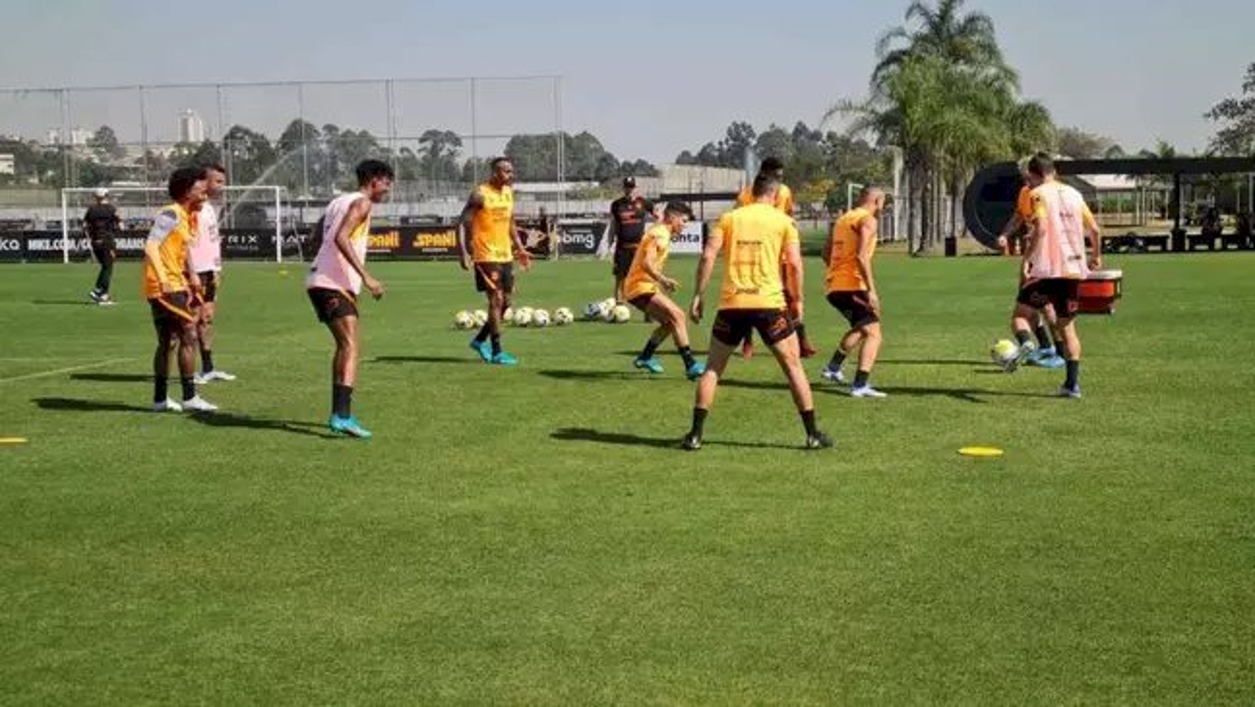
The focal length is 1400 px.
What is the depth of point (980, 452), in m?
9.191
